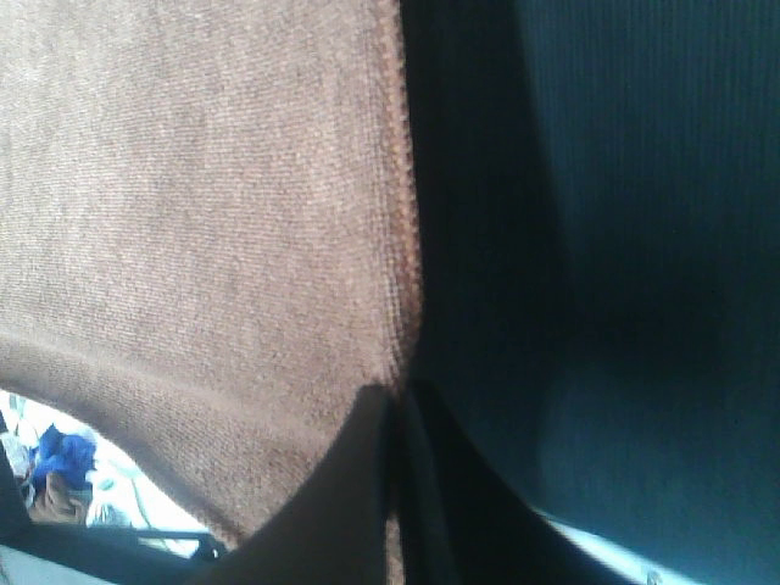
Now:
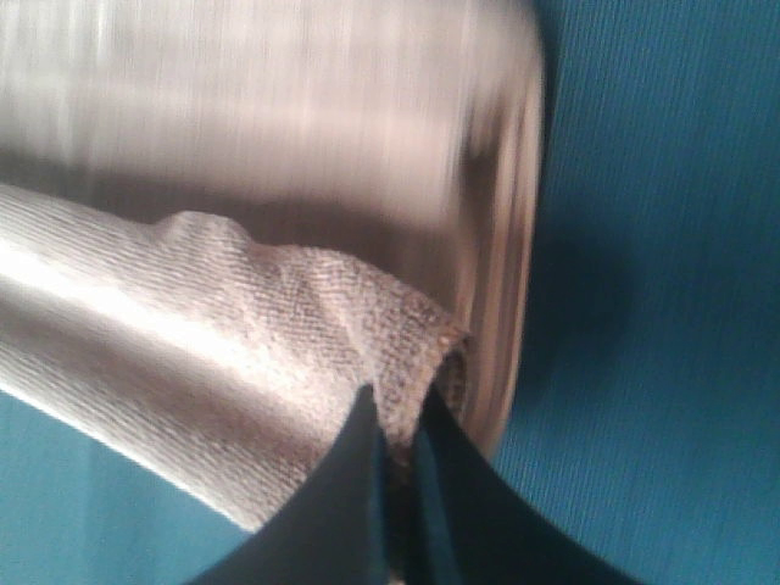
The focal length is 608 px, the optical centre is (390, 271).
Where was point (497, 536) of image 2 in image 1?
on the gripper
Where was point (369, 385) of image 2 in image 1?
moved
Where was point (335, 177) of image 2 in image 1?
out of view
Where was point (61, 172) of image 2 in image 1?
out of view
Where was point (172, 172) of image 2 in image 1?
out of view
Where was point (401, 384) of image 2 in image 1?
moved
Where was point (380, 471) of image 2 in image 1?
on the gripper
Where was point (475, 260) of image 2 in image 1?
out of view
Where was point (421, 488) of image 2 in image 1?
on the gripper
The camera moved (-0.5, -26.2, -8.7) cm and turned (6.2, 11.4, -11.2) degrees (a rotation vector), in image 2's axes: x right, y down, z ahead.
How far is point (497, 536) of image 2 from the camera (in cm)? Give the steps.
Same point in image 1: it moves with the camera, so can't triangulate
Estimated depth ≈ 6.9 cm
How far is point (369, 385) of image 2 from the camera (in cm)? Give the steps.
Same point in image 1: it moved, so can't triangulate
Estimated depth ≈ 11.7 cm
